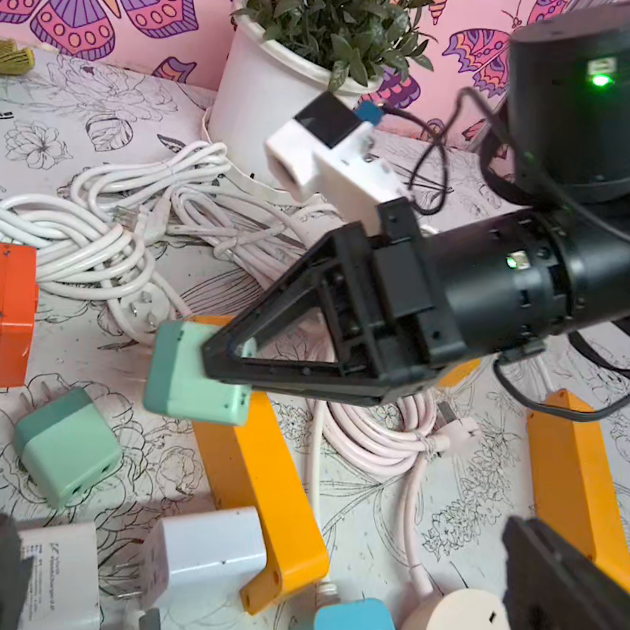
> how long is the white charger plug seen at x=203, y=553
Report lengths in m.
0.059 metres.
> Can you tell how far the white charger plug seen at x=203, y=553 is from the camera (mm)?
234 millimetres.
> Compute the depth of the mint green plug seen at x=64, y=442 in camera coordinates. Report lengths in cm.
26.5 centimetres.
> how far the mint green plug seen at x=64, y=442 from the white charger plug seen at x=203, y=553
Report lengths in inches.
3.6 inches.
